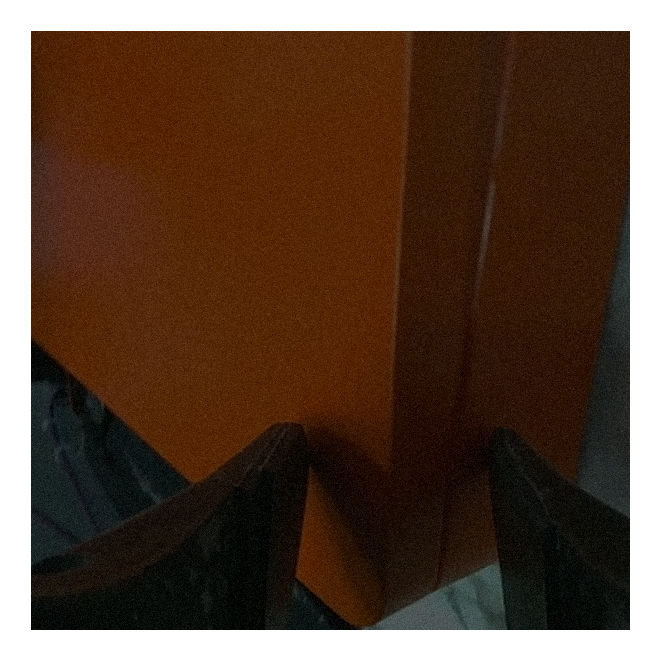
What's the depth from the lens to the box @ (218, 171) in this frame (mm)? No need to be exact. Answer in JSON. {"result_mm": 161}
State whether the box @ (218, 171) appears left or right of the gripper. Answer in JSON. {"result": "left"}
